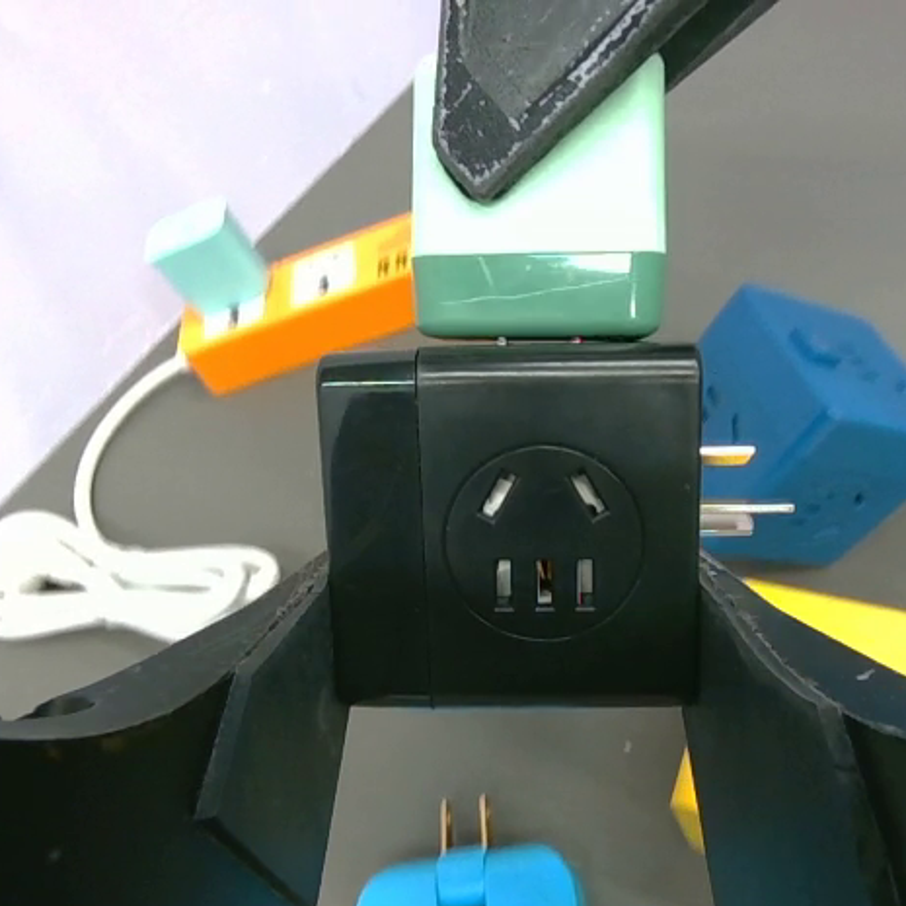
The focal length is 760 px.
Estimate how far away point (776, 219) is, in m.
0.357
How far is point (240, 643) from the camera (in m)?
0.097
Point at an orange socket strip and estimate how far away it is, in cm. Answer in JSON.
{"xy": [341, 293], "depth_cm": 36.9}
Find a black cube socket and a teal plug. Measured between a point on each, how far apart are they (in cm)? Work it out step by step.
Black cube socket: at (511, 486), depth ≈ 11.7 cm
Teal plug: at (560, 258), depth ≈ 11.8 cm
Difference across the image ≈ 3.6 cm
Depth difference = 11.8 − 11.7 = 0.1 cm
Straight-line distance = √(difference across the image² + depth difference²) = √(3.6² + 0.1²) = 3.6 cm
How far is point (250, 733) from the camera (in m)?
0.088
